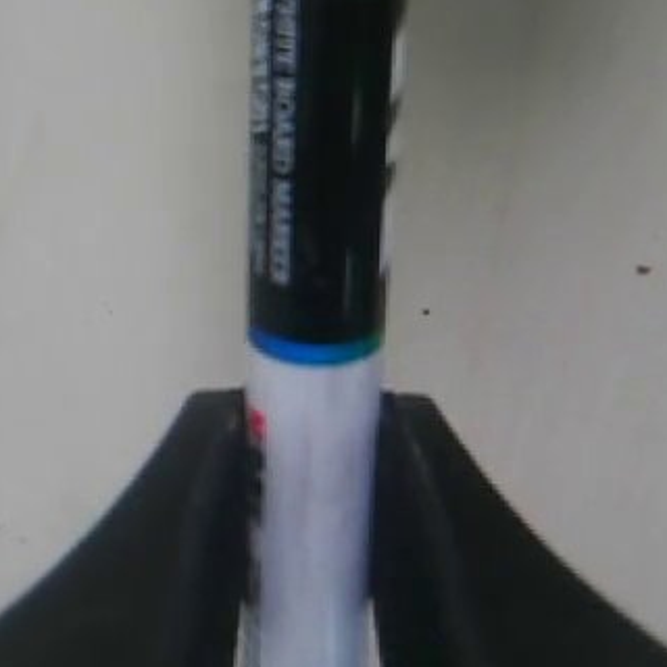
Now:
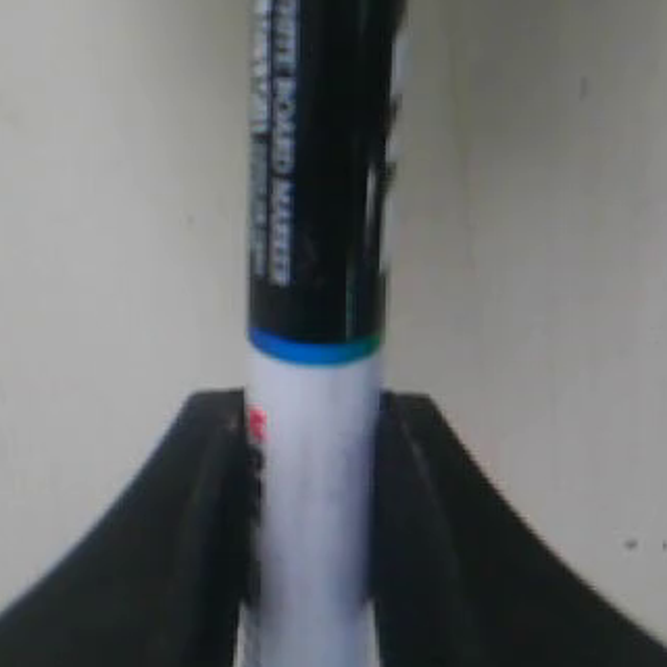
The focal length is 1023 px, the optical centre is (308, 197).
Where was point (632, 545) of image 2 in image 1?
[645, 291]
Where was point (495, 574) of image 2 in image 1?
on the gripper
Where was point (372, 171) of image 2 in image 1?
moved
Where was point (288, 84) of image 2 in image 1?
moved
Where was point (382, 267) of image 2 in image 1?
moved
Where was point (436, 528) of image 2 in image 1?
on the gripper
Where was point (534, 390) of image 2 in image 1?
[587, 54]
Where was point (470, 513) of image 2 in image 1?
on the gripper
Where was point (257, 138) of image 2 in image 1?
moved
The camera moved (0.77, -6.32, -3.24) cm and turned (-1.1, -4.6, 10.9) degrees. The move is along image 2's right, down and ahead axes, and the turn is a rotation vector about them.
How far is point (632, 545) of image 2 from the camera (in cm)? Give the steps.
Same point in image 1: (645, 291)
Lens distortion: small
Without the rotation = (645, 291) rotated by (1.1, 4.6, -10.9) degrees = (748, 199)
Parallax in y = 199 − 545 = -346 px
Pixels from centre = 199 − 197 = 2 px
Depth = (focal length × move down − pixels from centre × move ahead) ÷ parallax = (1023 × (-6.32) − 2 × (-3.24)) ÷ (-346) = (-6465.36 − (-6.48)) ÷ (-346) = -6458.88 ÷ (-346) = 18.7 cm
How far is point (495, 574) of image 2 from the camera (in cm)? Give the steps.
Same point in image 1: it moves with the camera, so can't triangulate
Depth by eye ≈ 8.0 cm
